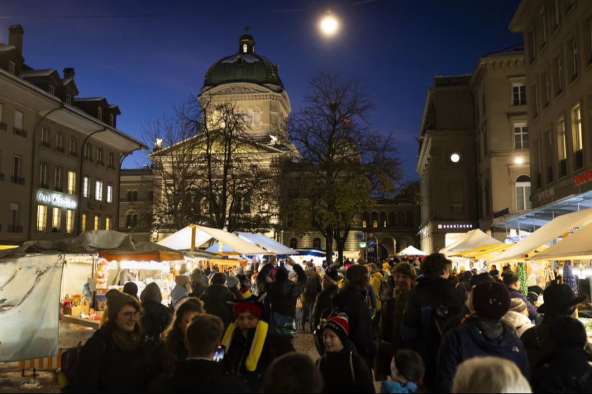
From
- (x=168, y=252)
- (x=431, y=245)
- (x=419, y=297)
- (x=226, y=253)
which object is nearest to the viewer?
(x=419, y=297)

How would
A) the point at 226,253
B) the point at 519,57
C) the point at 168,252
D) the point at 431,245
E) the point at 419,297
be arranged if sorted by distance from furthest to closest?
the point at 431,245 > the point at 519,57 > the point at 226,253 > the point at 168,252 > the point at 419,297

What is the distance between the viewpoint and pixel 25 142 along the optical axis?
121ft

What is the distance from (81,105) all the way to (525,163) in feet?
104

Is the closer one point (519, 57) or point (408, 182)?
point (408, 182)

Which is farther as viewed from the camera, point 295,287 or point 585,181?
point 585,181

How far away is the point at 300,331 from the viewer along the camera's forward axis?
17.3 m

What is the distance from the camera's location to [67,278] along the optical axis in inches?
570

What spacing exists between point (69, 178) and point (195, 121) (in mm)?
17194

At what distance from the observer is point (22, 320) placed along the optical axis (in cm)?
1013

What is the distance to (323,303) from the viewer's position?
9766 mm

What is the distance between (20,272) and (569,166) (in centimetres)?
1991

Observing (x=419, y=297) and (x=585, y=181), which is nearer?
(x=419, y=297)

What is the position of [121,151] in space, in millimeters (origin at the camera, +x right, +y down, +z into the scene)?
(-14315, -3747, 50531)

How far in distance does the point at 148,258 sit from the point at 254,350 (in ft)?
24.9

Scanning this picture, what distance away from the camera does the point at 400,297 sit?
21.8 feet

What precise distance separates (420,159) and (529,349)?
233ft

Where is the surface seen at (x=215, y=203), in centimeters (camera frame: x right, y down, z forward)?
(-369, 29, 2822)

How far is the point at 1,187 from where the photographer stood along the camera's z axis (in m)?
34.7

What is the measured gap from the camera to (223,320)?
6918mm

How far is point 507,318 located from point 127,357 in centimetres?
402

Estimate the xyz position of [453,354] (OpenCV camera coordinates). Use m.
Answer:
(1.03, 1.04, 4.04)

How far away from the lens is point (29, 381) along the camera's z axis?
1010 centimetres
